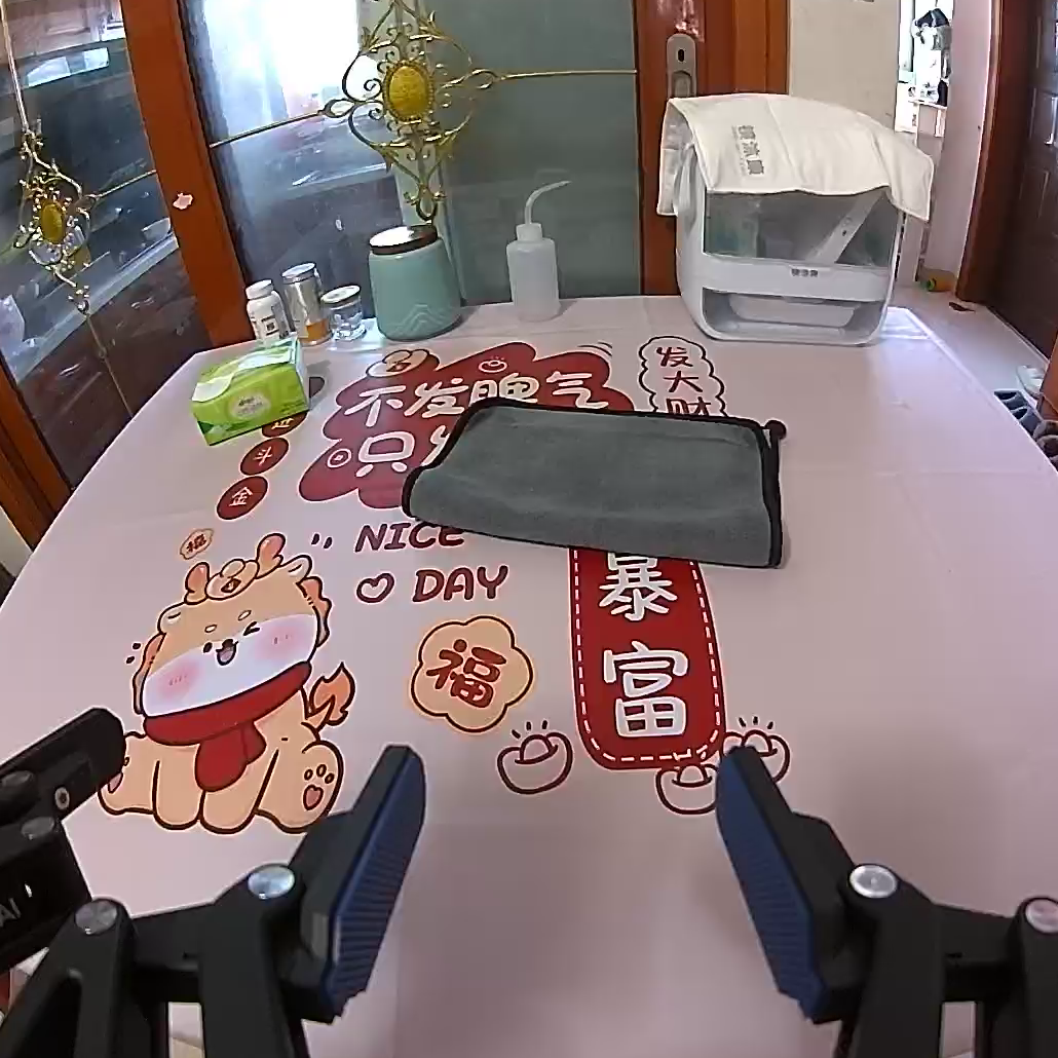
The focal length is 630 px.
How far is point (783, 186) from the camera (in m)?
0.520
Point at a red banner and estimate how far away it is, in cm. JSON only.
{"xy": [644, 631], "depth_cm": 42.7}
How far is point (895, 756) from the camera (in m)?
0.348
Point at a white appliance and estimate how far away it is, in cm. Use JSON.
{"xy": [786, 195], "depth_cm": 56.6}
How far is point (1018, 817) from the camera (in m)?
0.307
